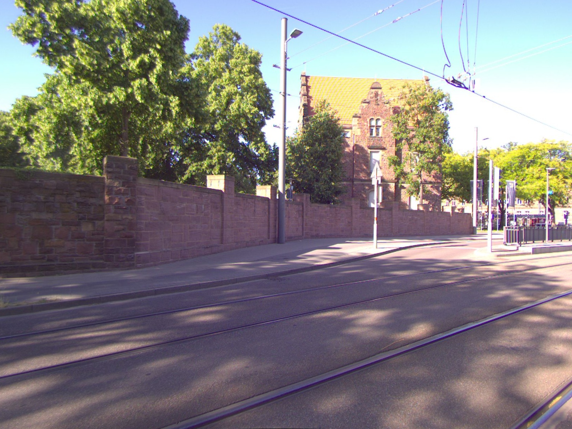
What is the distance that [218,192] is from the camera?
12783 mm

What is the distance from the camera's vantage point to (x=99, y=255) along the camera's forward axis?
8.70 meters

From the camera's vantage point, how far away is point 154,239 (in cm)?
976

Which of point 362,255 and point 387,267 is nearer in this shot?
point 387,267

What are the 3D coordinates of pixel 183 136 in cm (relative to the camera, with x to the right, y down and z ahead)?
(-1129, -818, 3862)

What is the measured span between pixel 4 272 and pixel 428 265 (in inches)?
446

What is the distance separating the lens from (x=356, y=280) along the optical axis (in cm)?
871

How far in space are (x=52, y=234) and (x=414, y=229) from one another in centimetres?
2720

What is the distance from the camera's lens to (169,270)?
8.66m

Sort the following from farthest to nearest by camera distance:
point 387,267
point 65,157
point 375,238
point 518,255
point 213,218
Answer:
point 375,238 → point 65,157 → point 518,255 → point 213,218 → point 387,267

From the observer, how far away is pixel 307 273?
30.8 feet

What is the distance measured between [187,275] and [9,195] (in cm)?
423

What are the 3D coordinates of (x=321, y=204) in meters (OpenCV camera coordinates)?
(2.25, -0.61, 22.46)

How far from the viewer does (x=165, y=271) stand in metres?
8.53

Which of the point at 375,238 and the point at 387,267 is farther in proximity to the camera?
the point at 375,238

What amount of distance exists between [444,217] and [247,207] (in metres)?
24.8

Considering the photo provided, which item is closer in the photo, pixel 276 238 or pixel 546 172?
pixel 276 238

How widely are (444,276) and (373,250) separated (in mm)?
5761

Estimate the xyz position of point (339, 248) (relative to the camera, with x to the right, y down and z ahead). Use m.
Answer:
(2.26, 1.39, 14.79)

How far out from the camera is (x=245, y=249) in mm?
13041

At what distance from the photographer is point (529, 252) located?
1614 centimetres

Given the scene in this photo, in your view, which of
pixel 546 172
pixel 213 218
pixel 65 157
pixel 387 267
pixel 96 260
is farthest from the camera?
pixel 546 172

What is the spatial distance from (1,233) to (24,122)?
10.6 metres
